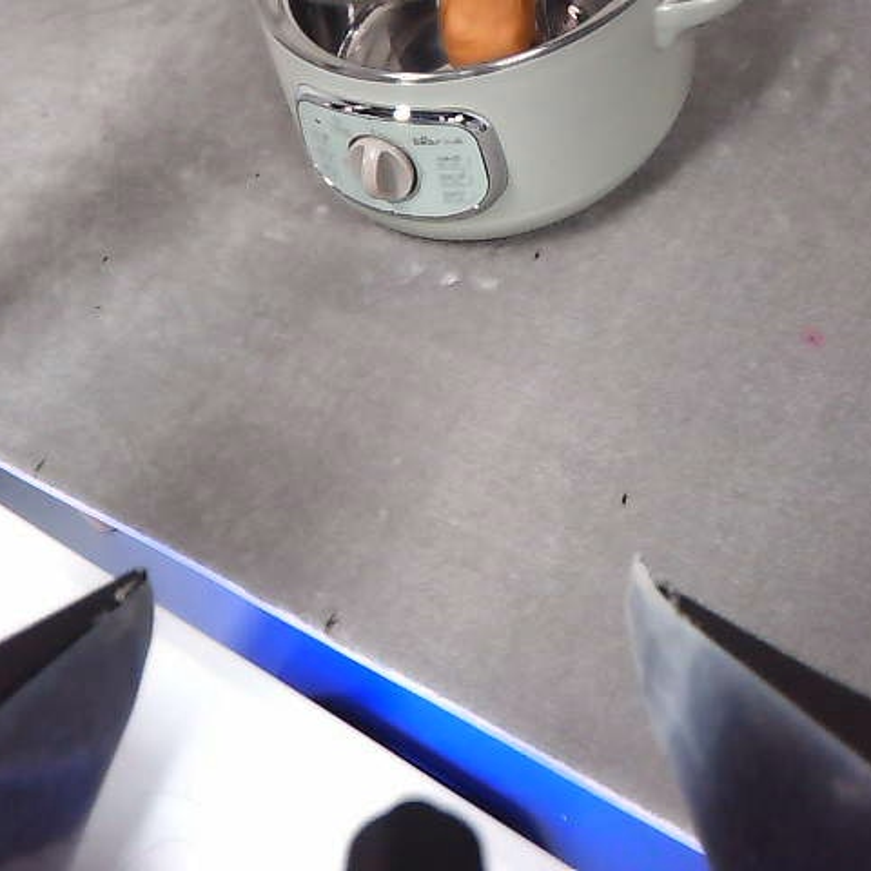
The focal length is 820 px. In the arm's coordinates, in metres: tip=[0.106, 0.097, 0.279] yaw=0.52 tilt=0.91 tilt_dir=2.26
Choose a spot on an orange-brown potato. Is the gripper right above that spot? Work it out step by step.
Orange-brown potato: at (489, 28)
Going straight down, the gripper lands at: (521, 788)
Offset right in the picture ≈ 0.012 m (as if seen from straight overhead; perspective puts the point's pixel left of the landing spot)
Offset up in the picture ≈ 0.389 m
Picture right, in the arm's axes = (cos(yaw), sin(yaw)) = (cos(0.52), sin(0.52)) = (0.868, 0.497)
Picture up, in the arm's axes = (-sin(yaw), cos(yaw)) = (-0.497, 0.868)
Move = offset right × picture right + offset up × picture up = 0.012 × (0.868, 0.497) + 0.389 × (-0.497, 0.868) = (-0.183, 0.344) m
Goal = tip + move = (0.106, 0.097) + (-0.183, 0.344) = (-0.077, 0.441) m
Length of the move = √((-0.183)² + 0.344²) = 0.390 m
Lined up (within 0.02 m)? 0.390 ≥ 0.02, so no
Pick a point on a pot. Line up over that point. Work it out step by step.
Pot: at (536, 146)
Going straight down, the gripper lands at: (521, 788)
Offset right in the picture ≈ 0.032 m
Offset up in the picture ≈ 0.293 m
Picture right, in the arm's axes = (cos(yaw), sin(yaw)) = (cos(0.52), sin(0.52)) = (0.868, 0.497)
Picture up, in the arm's axes = (-sin(yaw), cos(yaw)) = (-0.497, 0.868)
Move = offset right × picture right + offset up × picture up = 0.032 × (0.868, 0.497) + 0.293 × (-0.497, 0.868) = (-0.118, 0.270) m
Goal = tip + move = (0.106, 0.097) + (-0.118, 0.270) = (-0.012, 0.367) m
Length of the move = √((-0.118)² + 0.270²) = 0.295 m
Lined up to begin with (within 0.02 m)? 0.295 ≥ 0.02, so no
